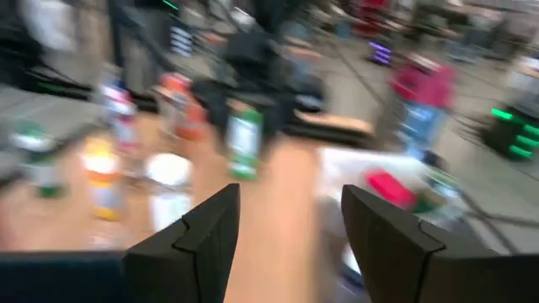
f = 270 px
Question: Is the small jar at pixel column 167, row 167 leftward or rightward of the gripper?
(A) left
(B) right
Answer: (A)

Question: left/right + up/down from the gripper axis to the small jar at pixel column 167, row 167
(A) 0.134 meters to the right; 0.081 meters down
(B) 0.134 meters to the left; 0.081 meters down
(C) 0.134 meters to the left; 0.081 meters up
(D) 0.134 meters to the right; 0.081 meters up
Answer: (B)

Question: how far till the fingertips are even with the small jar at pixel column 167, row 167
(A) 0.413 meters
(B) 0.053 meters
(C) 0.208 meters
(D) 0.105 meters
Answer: (C)

